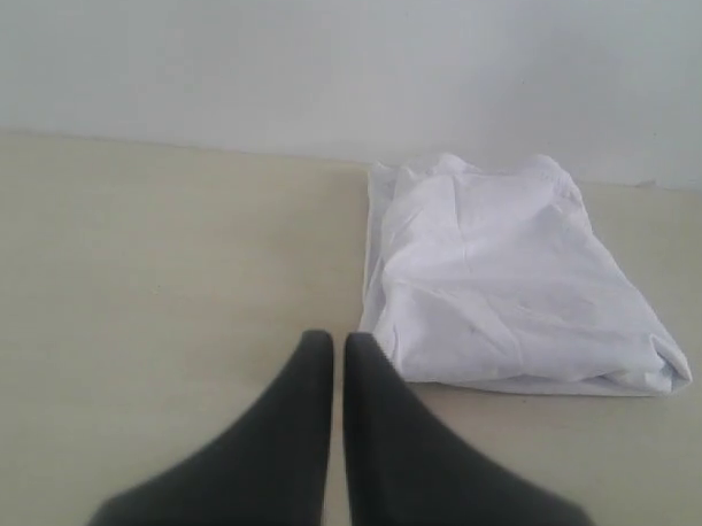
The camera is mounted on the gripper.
The range from the camera to the surface at (x=604, y=164) is 672 millimeters.
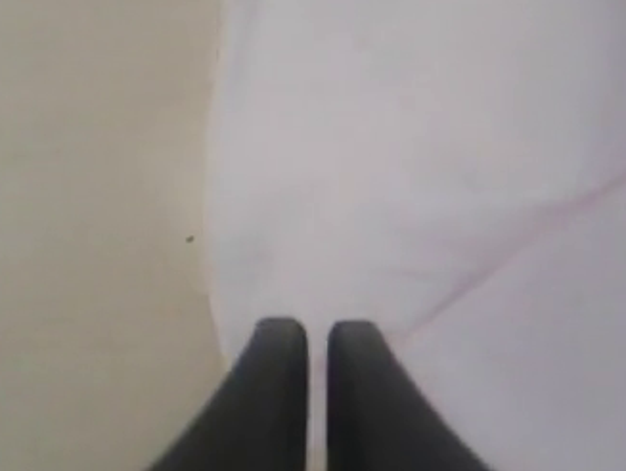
The range from the camera to the surface at (x=265, y=339) is 109 millimeters.
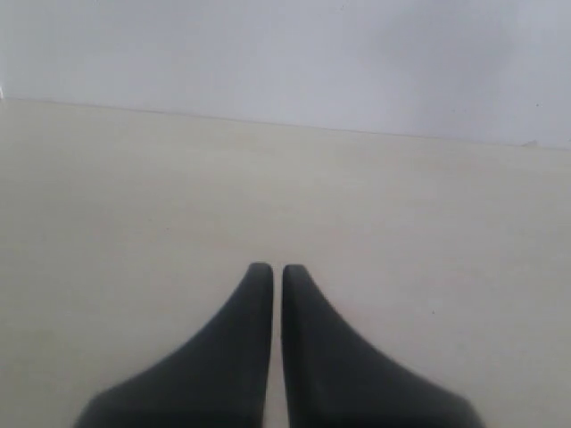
The range from the camera to the surface at (x=98, y=156) is 564 millimeters.
